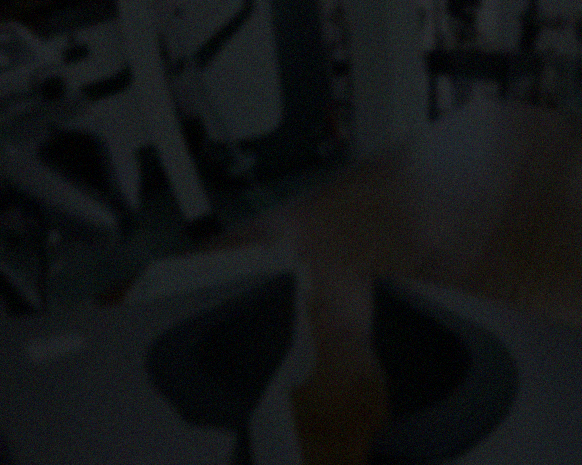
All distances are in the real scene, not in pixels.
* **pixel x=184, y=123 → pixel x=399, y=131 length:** 1434 millimetres
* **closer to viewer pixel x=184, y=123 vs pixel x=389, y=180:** pixel x=389, y=180
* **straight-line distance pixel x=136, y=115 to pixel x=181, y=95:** 481 millimetres
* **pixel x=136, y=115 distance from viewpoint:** 1146 millimetres
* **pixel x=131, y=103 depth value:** 1103 millimetres
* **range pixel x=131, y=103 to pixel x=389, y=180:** 1388 millimetres
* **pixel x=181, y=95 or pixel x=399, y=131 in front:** pixel x=399, y=131
